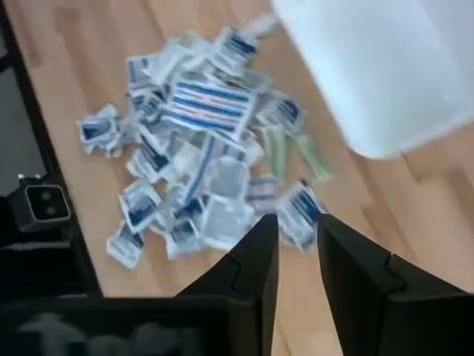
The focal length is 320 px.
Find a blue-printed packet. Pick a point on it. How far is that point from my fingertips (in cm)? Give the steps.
Where the fingertips would meet: pixel (306, 232), depth ≈ 10.9 cm
Blue-printed packet: pixel (300, 213), depth ≈ 32.8 cm
Ahead = object depth − fingertip depth = 32.8 − 10.9 = 21.9 cm
Right of the fingertips ≈ 1.6 cm
Down from the fingertips ≈ 1.8 cm
Straight-line distance = √(ahead² + right² + down²) = √(21.9² + 1.6² + 1.8²) = 22.0 cm
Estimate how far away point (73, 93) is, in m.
0.39
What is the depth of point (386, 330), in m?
0.06
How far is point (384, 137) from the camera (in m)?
0.28
